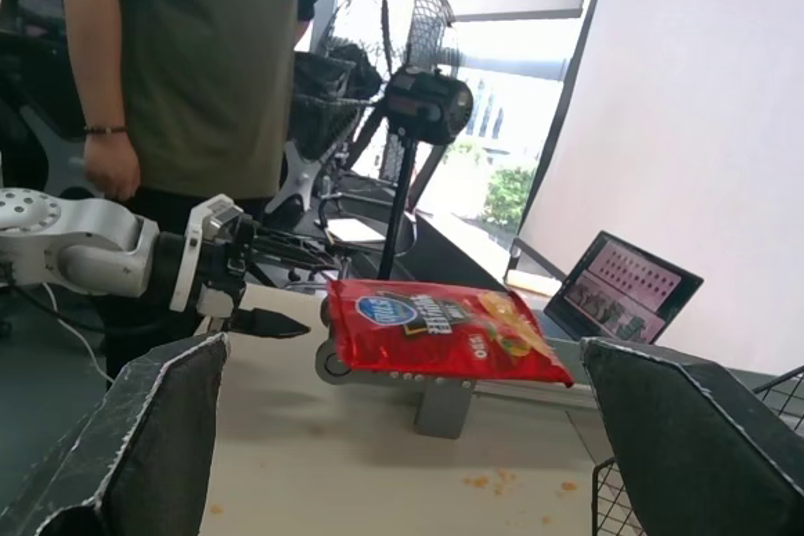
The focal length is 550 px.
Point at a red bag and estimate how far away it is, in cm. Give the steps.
Position in the image: (393, 326)
Opposite edges: (332, 322), (542, 338)
Span in pixels = sqrt((542 - 332)**2 + (338 - 322)**2) = 211 px
Actual span ~ 18.6 cm
Distance from the camera = focal length * actual span / span in pixels = 550 * 18.6 / 211 = 48.5 cm
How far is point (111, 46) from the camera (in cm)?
82.7
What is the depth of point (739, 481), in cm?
6.5
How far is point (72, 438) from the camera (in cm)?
6.5
